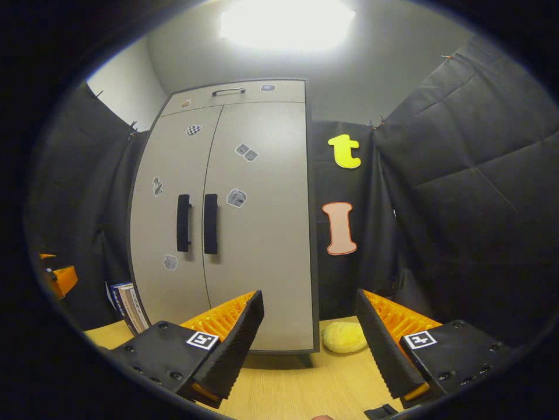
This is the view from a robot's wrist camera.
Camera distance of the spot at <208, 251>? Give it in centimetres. roughly 38.1 cm
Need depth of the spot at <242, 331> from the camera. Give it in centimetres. roughly 9.1 cm
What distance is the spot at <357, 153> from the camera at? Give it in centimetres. roughly 109.6 cm
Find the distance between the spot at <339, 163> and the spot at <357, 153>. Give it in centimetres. roughly 16.4 cm
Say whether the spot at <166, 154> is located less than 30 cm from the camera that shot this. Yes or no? no
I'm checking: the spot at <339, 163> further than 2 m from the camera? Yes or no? no
